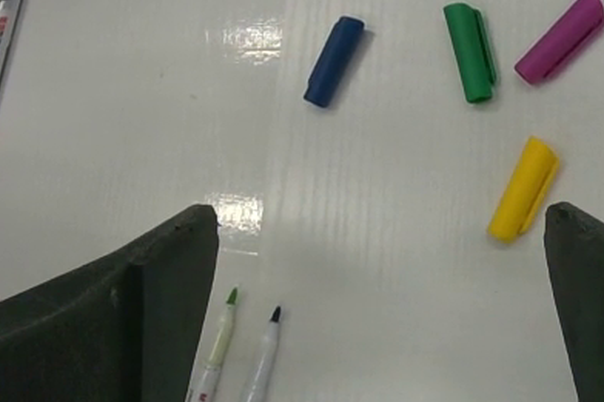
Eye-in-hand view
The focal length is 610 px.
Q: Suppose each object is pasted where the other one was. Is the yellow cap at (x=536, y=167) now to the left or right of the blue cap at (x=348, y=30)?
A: Left
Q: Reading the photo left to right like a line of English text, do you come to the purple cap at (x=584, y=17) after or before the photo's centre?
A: After
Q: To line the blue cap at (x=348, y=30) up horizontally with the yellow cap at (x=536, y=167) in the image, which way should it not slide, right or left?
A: Left
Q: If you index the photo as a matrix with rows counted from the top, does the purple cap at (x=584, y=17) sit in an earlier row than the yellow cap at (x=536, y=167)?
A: Yes
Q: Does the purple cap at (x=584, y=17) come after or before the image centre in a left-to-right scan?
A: After
